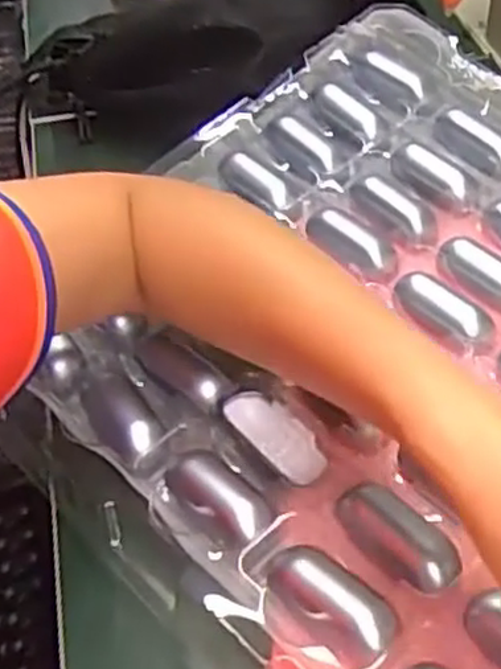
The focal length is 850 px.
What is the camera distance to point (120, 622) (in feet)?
1.233

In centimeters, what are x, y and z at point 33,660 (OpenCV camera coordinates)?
(-21.9, 33.6, 94.6)

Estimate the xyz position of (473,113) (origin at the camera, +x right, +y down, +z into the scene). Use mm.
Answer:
(138, -138, 508)

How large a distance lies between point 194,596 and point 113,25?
400 millimetres

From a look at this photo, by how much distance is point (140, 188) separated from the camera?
385mm

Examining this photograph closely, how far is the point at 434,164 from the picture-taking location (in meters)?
0.483

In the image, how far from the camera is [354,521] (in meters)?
0.355

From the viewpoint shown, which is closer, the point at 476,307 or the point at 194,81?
the point at 476,307

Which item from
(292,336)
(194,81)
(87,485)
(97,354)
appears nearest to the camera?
(292,336)

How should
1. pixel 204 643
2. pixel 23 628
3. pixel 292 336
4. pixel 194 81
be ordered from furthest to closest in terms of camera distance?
pixel 23 628 > pixel 194 81 > pixel 204 643 > pixel 292 336

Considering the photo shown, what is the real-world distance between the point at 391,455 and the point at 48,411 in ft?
0.566

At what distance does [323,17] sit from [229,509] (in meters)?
0.322

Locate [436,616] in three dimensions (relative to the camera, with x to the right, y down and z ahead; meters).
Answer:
(0.071, 0.107, 0.324)

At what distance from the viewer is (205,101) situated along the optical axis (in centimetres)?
56.6

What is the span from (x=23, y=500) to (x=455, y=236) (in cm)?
75.8

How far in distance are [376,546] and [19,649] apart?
717mm

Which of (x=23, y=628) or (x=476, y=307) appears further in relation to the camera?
(x=23, y=628)

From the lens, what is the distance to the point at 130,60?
0.577 m

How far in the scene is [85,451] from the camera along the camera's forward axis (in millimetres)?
408

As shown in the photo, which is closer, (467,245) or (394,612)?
(394,612)

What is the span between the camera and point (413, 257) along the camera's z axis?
451 millimetres

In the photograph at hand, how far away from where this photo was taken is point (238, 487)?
373mm

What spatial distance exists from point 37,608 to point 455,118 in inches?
29.11
